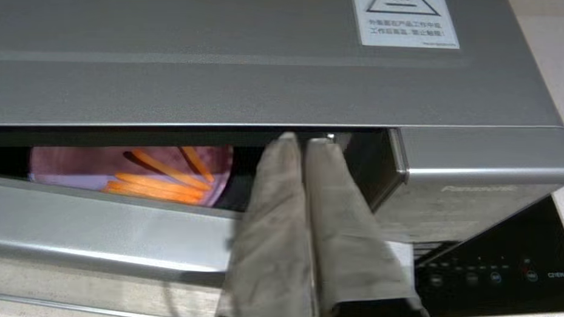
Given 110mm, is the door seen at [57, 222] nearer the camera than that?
No.
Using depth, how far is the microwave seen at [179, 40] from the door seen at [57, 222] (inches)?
4.8in or so.
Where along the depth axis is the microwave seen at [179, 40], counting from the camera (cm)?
Close to 23.3cm.
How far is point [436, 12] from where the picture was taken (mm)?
About 262mm from the camera.
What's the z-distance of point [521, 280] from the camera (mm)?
Its depth is about 481mm.
